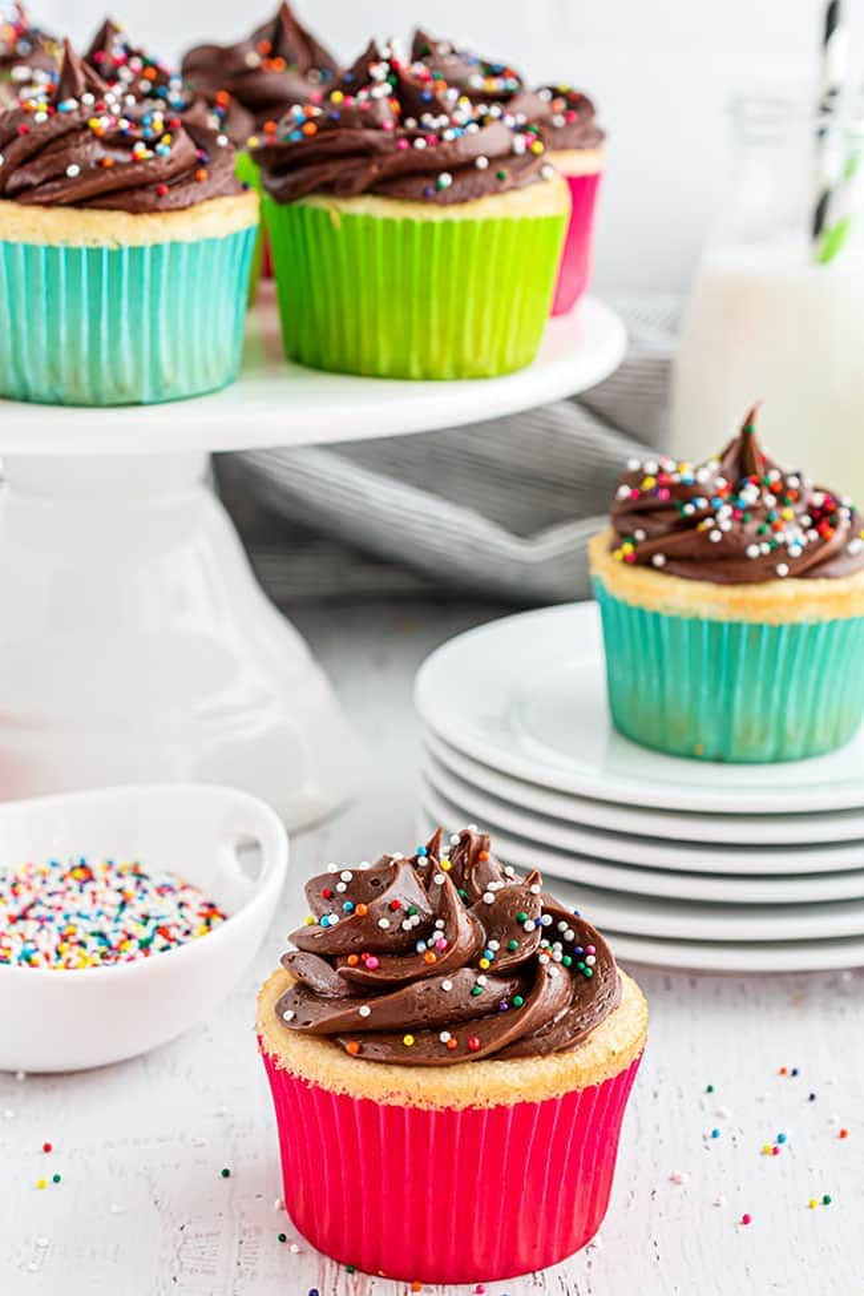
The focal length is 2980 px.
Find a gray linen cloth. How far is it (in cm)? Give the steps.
Position in the image: (457, 492)
Opposite edges: (250, 556), (665, 424)
Apparent span = sqrt((665 - 250)**2 + (556 - 424)**2) = 435 px
True span ~ 12.4 cm
Depth = focal length * true span / apparent span = 2980 * 12.4 / 435 = 84.9 cm
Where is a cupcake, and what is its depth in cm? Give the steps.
Position in the image: (445, 1069)
Opposite edges: (433, 838), (461, 1280)
Apparent span = sqrt((461 - 433)**2 + (1280 - 838)**2) = 443 px
True span ~ 7.8 cm
Depth = focal length * true span / apparent span = 2980 * 7.8 / 443 = 52.5 cm
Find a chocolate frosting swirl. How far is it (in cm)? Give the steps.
Position in the image: (444, 963)
Opposite edges: (290, 952), (617, 973)
Apparent span = sqrt((617 - 290)**2 + (973 - 952)**2) = 328 px
True span ~ 5.8 cm
Depth = focal length * true span / apparent span = 2980 * 5.8 / 328 = 52.7 cm
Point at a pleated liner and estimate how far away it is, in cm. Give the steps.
Position in the image: (447, 1178)
Opposite edges: (285, 1178), (612, 1178)
Apparent span = 612 - 285 = 327 px
True span ~ 5.8 cm
Depth = focal length * true span / apparent span = 2980 * 5.8 / 327 = 52.9 cm
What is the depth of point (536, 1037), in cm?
52.1
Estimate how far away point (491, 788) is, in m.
0.650
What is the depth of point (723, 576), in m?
0.646
